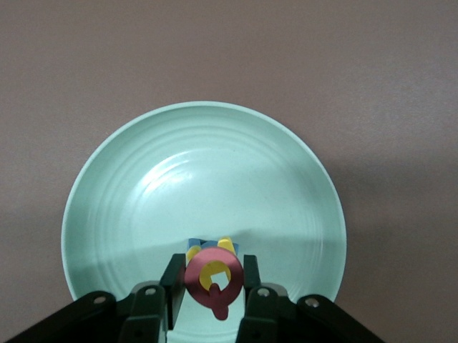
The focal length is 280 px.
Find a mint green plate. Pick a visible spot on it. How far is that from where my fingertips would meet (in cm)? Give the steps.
Where the fingertips would meet: at (213, 279), depth: about 16.4 cm
Mint green plate: at (202, 169), depth: about 21.6 cm
Ahead = object depth - fingertip depth = 21.6 - 16.4 = 5.2 cm
Right of the fingertips: about -1.2 cm
Down from the fingertips: about -6.6 cm
Total distance = sqrt(ahead^2 + right^2 + down^2) = sqrt(5.2^2 + (-1.2)^2 + (-6.6)^2) = 8.5 cm
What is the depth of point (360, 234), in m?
0.220
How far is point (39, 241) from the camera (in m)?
0.223
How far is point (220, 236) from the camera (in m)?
0.217
